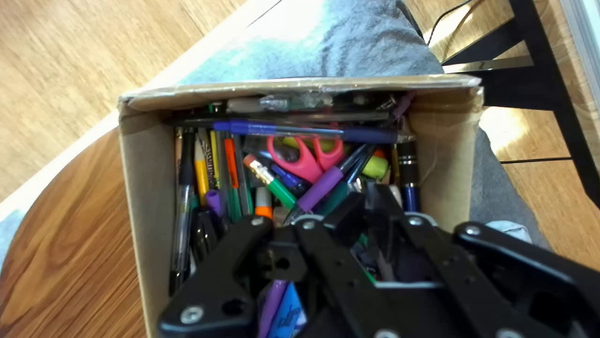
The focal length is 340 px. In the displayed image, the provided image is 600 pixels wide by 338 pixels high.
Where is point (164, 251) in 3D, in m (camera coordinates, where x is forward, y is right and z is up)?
(0.229, -0.092, -0.054)

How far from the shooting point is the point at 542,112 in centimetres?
135.3

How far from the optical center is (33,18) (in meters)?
1.06

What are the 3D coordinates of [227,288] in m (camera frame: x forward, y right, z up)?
(0.092, -0.020, -0.031)

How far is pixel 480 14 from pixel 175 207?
140.0cm

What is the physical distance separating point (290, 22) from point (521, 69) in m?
0.47

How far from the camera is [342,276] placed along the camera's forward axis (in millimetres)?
95

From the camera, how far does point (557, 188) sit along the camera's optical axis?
4.683 ft

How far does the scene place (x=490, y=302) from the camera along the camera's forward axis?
78mm

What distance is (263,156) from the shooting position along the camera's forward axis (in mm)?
237

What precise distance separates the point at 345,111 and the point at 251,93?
6.8cm

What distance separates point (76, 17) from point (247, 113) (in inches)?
46.48

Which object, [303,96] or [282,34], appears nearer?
[303,96]

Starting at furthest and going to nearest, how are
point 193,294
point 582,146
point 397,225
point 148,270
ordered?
point 582,146 > point 148,270 > point 397,225 > point 193,294

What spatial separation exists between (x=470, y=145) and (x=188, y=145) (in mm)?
181

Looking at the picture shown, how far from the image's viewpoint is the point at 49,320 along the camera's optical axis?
315mm

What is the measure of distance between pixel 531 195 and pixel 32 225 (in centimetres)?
163.5

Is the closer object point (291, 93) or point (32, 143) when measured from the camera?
point (291, 93)

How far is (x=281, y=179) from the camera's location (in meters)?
0.24

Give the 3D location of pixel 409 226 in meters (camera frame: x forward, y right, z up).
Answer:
(0.125, 0.039, -0.020)

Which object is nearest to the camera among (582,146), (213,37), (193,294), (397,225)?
(193,294)

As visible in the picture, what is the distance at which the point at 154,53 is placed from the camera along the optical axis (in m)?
1.12

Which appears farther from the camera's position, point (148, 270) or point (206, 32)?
point (206, 32)
